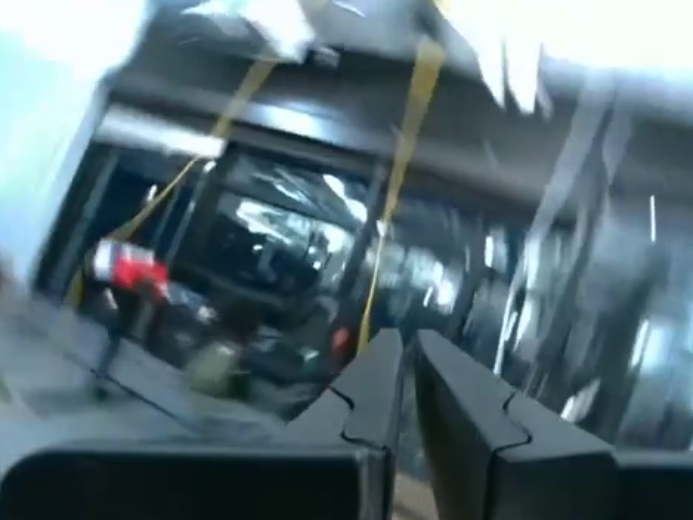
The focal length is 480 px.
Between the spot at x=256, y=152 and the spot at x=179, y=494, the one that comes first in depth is the spot at x=179, y=494.
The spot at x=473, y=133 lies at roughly 3.30 m from the camera.
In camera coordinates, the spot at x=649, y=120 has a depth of 2.86 m.
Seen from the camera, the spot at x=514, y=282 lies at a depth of 3.22 m.
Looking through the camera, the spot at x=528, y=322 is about 3.19 m away.
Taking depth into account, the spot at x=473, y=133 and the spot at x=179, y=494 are 3.50 m apart.
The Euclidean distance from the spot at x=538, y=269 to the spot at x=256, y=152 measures 2.40 m.
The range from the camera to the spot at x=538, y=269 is 3.16 m.
